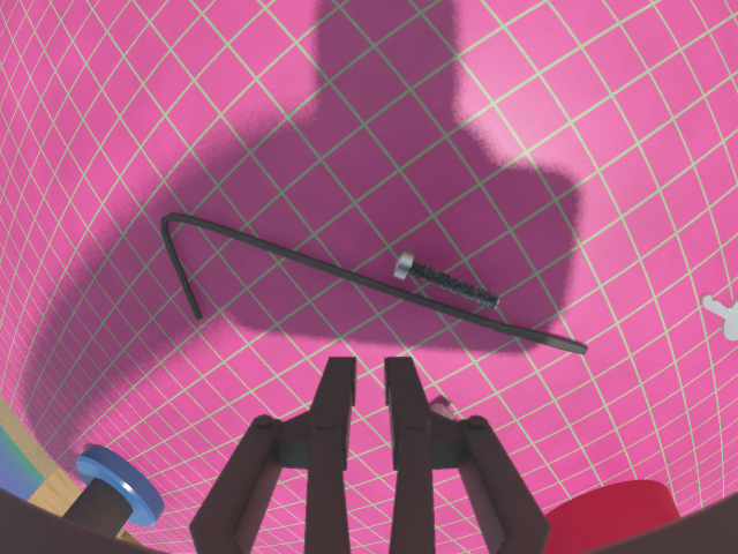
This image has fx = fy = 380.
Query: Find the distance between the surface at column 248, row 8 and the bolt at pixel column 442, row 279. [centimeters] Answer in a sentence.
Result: The surface at column 248, row 8 and the bolt at pixel column 442, row 279 sit about 12.7 centimeters from each other.
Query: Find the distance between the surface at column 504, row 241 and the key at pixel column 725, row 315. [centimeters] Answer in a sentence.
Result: The surface at column 504, row 241 and the key at pixel column 725, row 315 sit about 12.1 centimeters from each other.
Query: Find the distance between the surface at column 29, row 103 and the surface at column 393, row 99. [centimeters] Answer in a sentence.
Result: The surface at column 29, row 103 and the surface at column 393, row 99 sit about 21.1 centimeters from each other.
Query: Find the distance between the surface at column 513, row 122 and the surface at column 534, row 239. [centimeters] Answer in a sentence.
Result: The surface at column 513, row 122 and the surface at column 534, row 239 sit about 4.3 centimeters from each other.
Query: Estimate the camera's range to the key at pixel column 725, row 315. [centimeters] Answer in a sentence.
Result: From the viewpoint of this photo, the key at pixel column 725, row 315 is 12.3 centimeters away.
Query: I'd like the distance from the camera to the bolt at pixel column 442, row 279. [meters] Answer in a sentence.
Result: Looking through the camera, the bolt at pixel column 442, row 279 is about 0.136 meters away.
